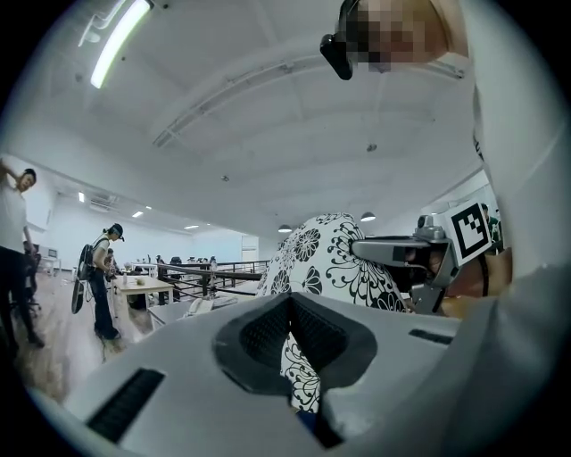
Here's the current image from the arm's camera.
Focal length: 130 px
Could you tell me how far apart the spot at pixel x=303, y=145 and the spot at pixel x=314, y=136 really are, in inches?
16.2 inches
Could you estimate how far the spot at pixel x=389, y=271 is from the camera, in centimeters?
18.4 centimeters
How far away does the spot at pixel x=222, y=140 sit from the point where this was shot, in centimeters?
287.9 centimeters
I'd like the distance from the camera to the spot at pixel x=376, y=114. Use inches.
77.7 inches
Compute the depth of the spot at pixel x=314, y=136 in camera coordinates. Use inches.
115.3 inches
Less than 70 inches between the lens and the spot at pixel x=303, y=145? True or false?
false
